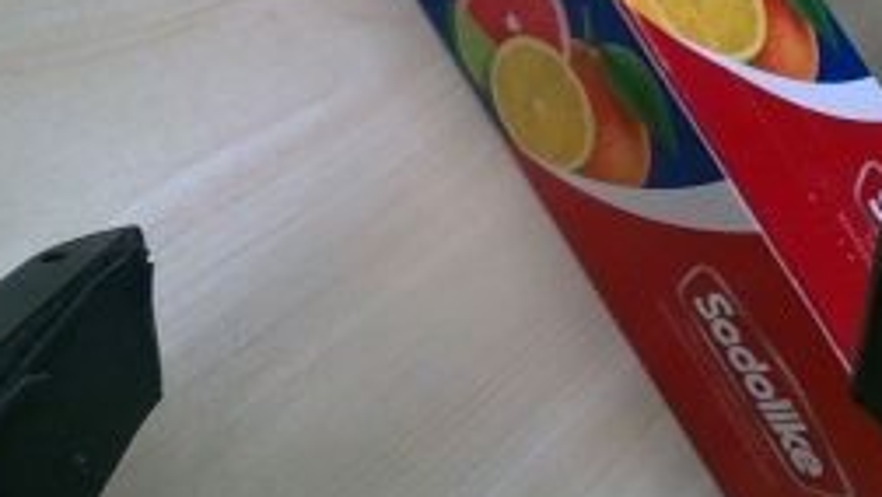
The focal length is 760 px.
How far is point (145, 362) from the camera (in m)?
0.088
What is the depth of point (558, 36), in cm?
15.6
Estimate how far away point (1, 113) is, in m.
0.141
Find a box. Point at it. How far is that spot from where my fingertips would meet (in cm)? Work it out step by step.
Where the fingertips would meet: pixel (495, 257), depth ~ 11.4 cm
Box: pixel (722, 159), depth ~ 13.9 cm
Forward = object depth - fingertip depth = 13.9 - 11.4 = 2.5 cm
Right of the fingertips ~ 4.4 cm
Down from the fingertips ~ -1.6 cm
Total distance = sqrt(forward**2 + right**2 + down**2) = sqrt(2.5**2 + 4.4**2 + (-1.6)**2) = 5.3 cm
